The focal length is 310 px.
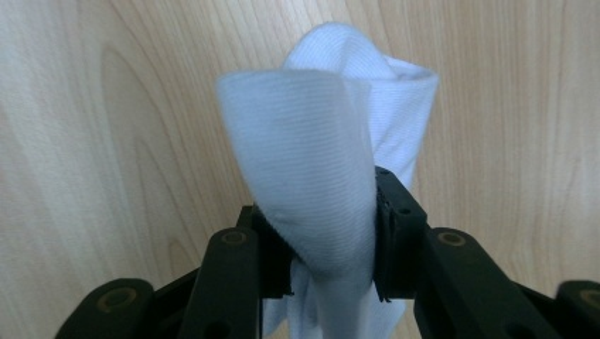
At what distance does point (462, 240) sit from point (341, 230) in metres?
0.028

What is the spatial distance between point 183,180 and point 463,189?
147mm

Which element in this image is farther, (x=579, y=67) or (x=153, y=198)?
(x=579, y=67)

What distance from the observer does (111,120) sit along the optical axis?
0.133 meters

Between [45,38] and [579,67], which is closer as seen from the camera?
[45,38]

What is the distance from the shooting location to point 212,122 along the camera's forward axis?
0.141 meters

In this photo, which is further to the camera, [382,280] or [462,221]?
[462,221]

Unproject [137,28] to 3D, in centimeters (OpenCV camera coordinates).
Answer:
(-6.8, -5.9, 12.8)

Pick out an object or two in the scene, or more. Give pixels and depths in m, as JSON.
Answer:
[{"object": "white cloth", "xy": [333, 154], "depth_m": 0.073}]

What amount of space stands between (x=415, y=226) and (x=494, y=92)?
127 millimetres

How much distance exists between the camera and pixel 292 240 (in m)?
0.081

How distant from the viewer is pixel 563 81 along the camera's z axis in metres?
0.168

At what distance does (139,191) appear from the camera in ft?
0.461

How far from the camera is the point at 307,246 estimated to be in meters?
0.080

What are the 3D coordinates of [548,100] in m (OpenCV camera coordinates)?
(0.137, -0.038, 0.168)

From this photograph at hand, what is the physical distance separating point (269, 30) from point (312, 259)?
0.104 meters

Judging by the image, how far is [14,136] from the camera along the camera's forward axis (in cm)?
12.8

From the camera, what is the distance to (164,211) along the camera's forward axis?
0.144 metres
